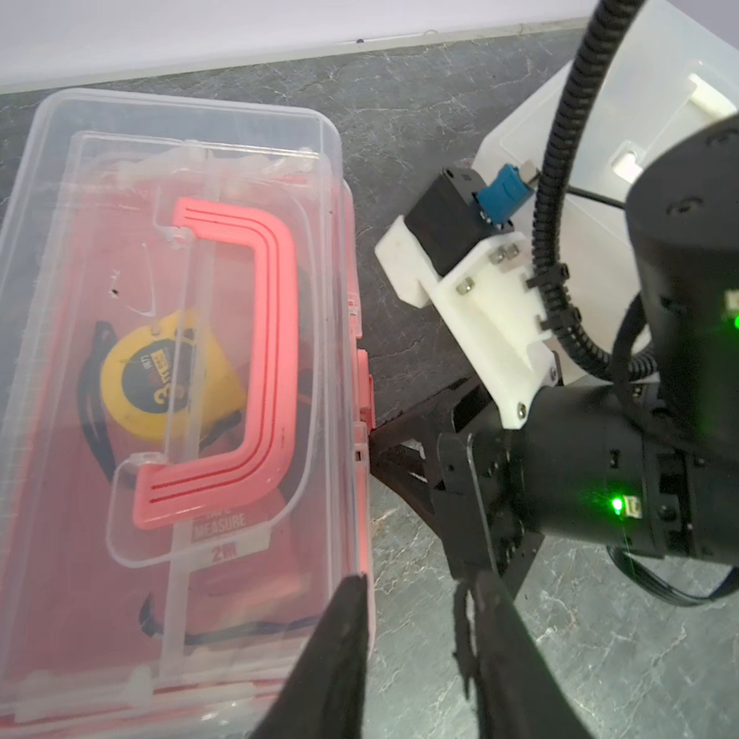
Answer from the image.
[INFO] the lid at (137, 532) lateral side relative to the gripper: left
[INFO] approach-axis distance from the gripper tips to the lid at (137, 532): 0.026 meters
